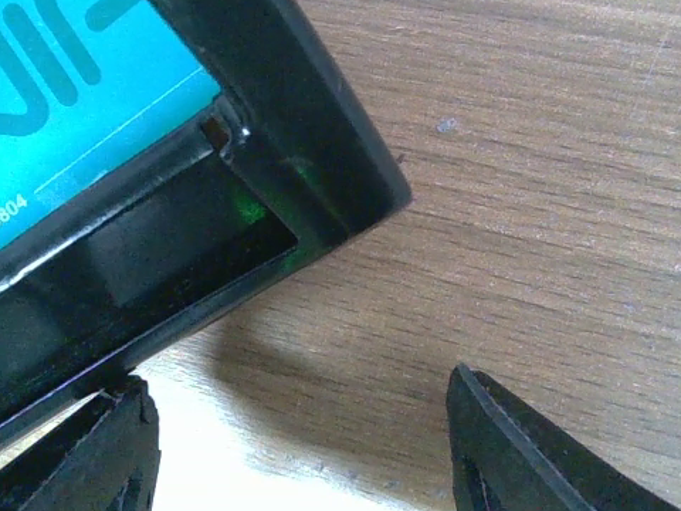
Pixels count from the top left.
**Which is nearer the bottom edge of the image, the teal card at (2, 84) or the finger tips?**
the finger tips

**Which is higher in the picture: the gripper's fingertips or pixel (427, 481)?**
the gripper's fingertips

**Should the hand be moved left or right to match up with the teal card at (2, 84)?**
left

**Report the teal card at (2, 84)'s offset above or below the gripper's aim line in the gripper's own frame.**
4.9 cm up

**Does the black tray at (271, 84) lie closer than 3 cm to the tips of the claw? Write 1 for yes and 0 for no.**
0

